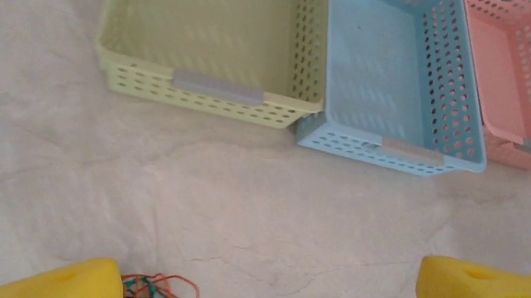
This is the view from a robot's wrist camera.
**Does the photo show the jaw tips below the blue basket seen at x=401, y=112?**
Yes

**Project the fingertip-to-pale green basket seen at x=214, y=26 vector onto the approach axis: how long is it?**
37.0 cm

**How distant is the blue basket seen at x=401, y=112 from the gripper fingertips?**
44.4 cm

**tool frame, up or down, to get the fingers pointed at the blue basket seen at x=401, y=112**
Down

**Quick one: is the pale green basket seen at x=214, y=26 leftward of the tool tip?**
Yes

